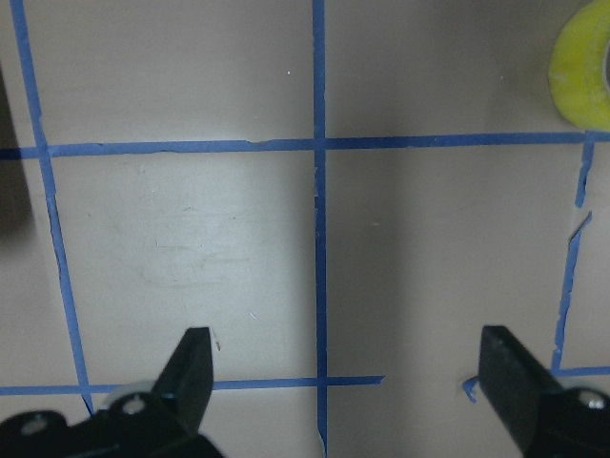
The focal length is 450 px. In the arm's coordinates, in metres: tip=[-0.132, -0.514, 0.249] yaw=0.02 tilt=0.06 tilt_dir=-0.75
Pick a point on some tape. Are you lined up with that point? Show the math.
Tape: pixel (579, 61)
Spot straight below the gripper: (319, 202)
Error right in the picture ≈ 0.196 m
Error up in the picture ≈ 0.111 m
Picture right, in the arm's axes = (cos(yaw), sin(yaw)) = (cos(0.02), sin(0.02)) = (1.000, 0.020)
Picture up, in the arm's axes = (-sin(yaw), cos(yaw)) = (-0.020, 1.000)
Move = error right × picture right + error up × picture up = 0.196 × (1.000, 0.020) + 0.111 × (-0.020, 1.000) = (0.194, 0.115) m
Goal = tip + move = (-0.132, -0.514) + (0.194, 0.115) = (0.062, -0.399) m
Distance to move = √(0.194² + 0.115²) = 0.226 m
Lined up (within 0.02 m)? 0.226 ≥ 0.02, so no
